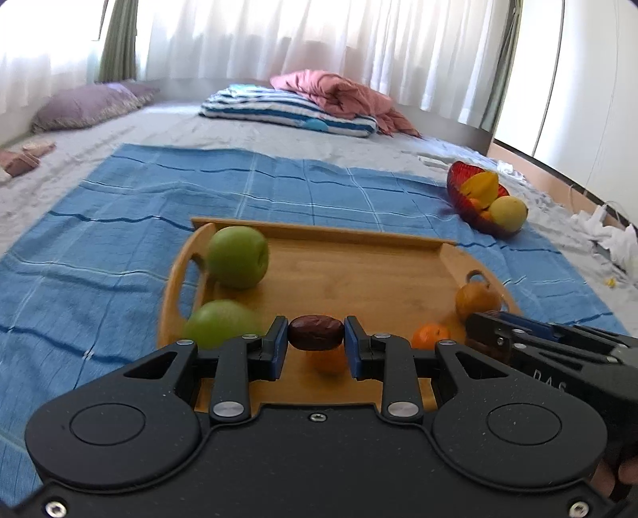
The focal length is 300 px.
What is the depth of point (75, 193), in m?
0.361
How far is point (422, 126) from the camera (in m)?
1.638
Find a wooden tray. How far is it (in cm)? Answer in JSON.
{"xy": [397, 283], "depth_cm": 33.7}
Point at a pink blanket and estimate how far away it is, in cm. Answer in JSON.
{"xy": [339, 96], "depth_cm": 104.5}
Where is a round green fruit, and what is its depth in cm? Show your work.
Position in the image: (238, 250)
Endpoints: (206, 255), (268, 259)
Span in pixels = sqrt((268 - 206)**2 + (259 - 255)**2) = 62 px
Physical span ~ 5.8 cm
Distance from the camera = focal length * physical span / span in pixels = 300 * 5.8 / 62 = 28.1 cm
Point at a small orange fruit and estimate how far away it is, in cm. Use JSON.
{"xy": [426, 337], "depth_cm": 23.5}
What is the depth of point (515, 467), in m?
0.035
